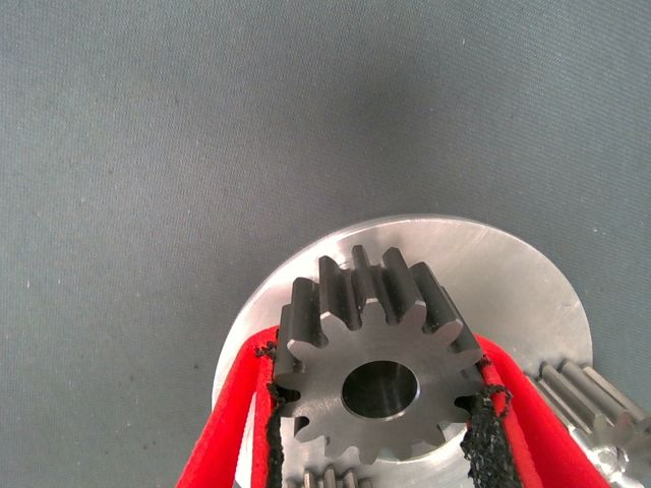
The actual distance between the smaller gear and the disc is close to 7.2 cm.
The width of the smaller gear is 3.8 cm.
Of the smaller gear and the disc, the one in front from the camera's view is the smaller gear.
